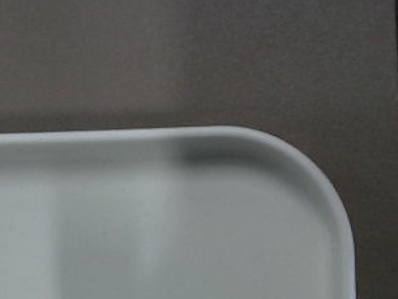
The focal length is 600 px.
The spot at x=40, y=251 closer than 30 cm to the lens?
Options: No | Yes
Yes

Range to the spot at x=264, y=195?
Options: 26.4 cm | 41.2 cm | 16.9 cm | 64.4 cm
16.9 cm

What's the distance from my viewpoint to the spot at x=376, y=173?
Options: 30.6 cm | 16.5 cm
16.5 cm

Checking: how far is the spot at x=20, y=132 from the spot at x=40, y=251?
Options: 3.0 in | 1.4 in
1.4 in

